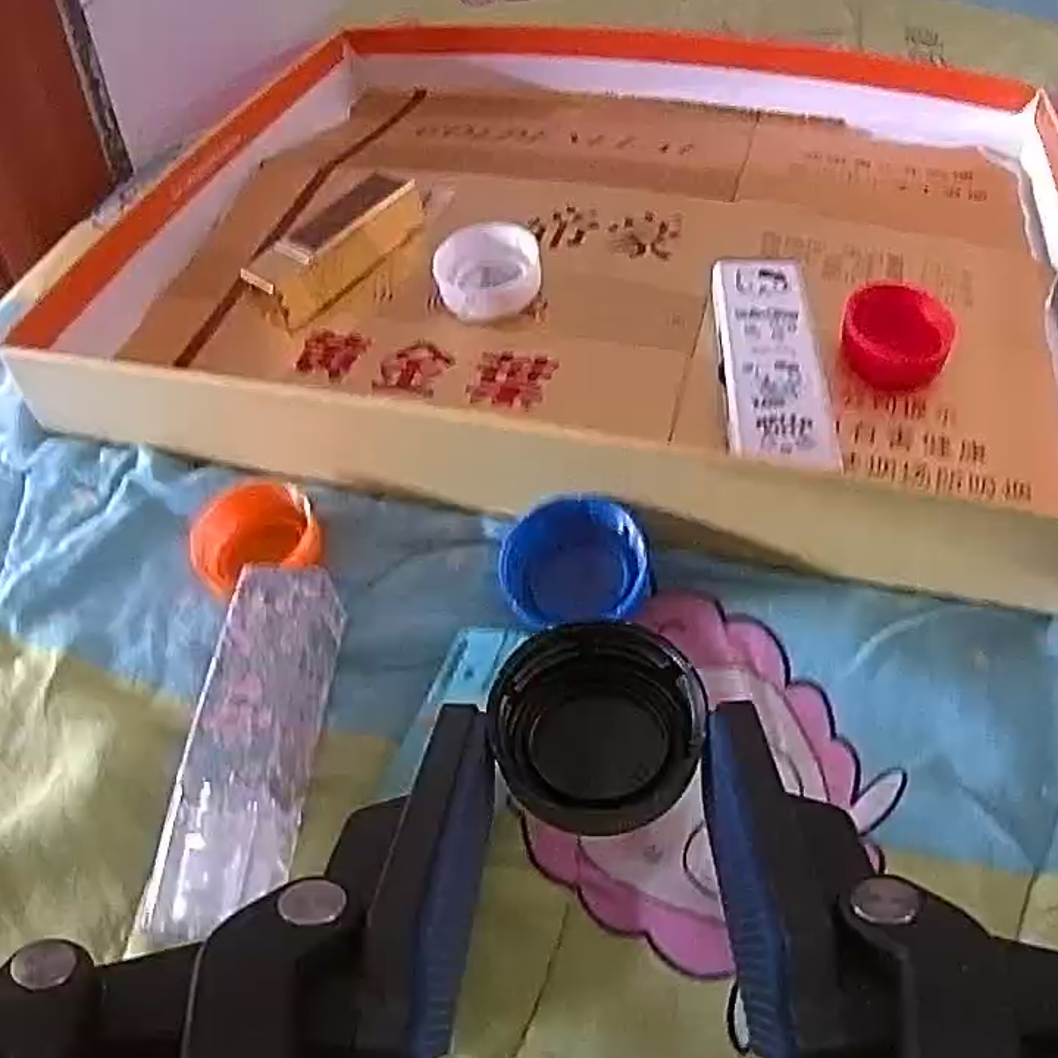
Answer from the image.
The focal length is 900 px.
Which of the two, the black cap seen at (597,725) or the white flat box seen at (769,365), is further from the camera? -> white flat box
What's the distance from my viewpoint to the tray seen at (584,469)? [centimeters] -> 18.5
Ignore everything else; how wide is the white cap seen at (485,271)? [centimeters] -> 3.2
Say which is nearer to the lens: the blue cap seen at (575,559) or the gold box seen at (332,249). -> blue cap
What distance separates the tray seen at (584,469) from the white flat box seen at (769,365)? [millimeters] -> 62
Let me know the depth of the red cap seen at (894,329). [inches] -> 9.3
